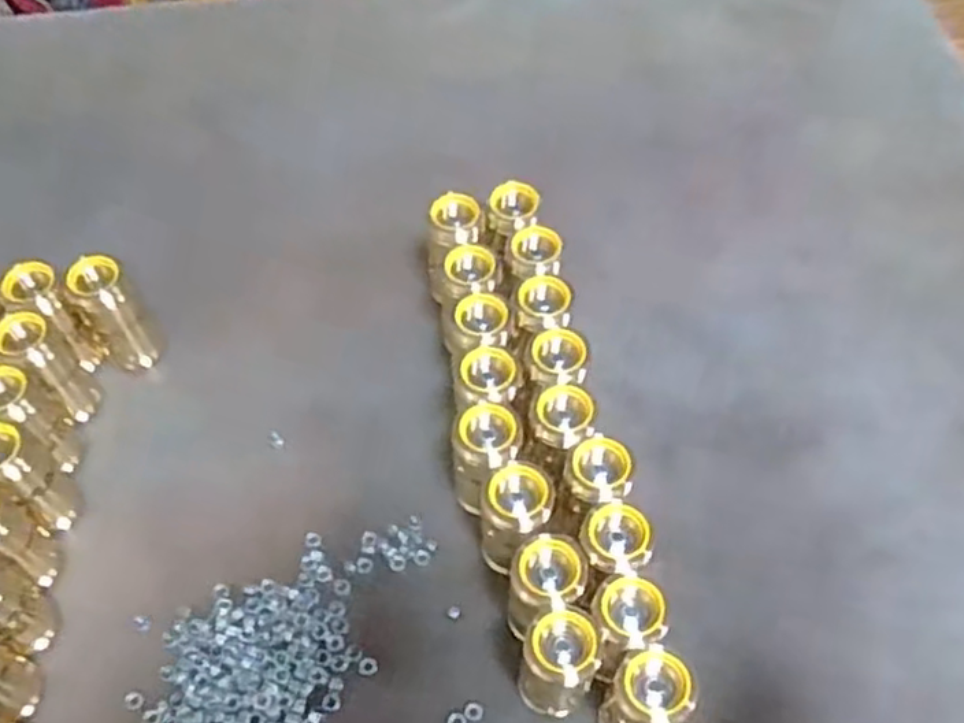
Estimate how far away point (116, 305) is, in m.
0.448
